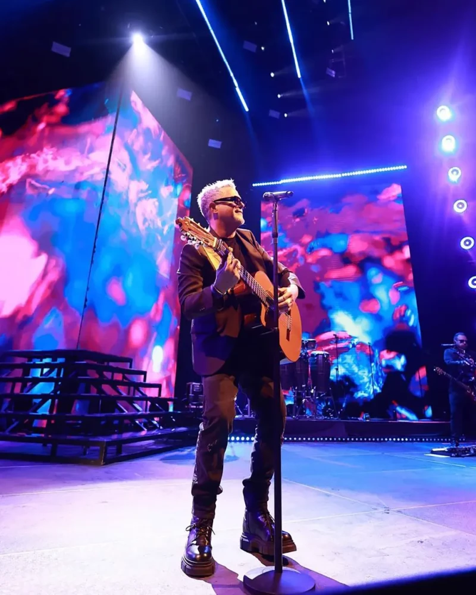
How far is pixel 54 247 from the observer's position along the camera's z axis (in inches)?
261

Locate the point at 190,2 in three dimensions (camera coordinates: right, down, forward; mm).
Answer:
(-873, -5375, 6738)

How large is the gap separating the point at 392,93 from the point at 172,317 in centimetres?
741

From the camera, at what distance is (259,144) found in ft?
33.4

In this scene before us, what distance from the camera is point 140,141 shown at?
310 inches

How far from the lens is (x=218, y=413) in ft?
5.69

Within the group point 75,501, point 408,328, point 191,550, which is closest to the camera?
point 191,550

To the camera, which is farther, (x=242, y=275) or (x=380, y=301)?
(x=380, y=301)

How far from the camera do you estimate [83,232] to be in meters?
6.57

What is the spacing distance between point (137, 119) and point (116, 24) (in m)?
1.63

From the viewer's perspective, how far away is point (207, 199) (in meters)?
2.13

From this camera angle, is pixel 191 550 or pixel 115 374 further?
pixel 115 374

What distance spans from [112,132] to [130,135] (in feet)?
1.85

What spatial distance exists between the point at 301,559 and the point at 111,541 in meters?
0.90

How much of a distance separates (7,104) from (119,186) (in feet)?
11.4

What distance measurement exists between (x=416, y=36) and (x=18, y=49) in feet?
25.8

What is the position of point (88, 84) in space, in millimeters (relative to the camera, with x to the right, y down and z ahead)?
(-3062, -4364, 7562)

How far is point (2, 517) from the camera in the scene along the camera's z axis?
6.73ft

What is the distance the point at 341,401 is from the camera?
29.2 feet

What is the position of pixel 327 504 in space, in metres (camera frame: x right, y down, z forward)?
(0.61, 1.42, 2.53)

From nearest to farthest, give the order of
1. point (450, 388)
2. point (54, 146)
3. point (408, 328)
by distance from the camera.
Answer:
point (450, 388)
point (54, 146)
point (408, 328)

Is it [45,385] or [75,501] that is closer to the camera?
[75,501]

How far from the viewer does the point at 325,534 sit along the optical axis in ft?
6.33
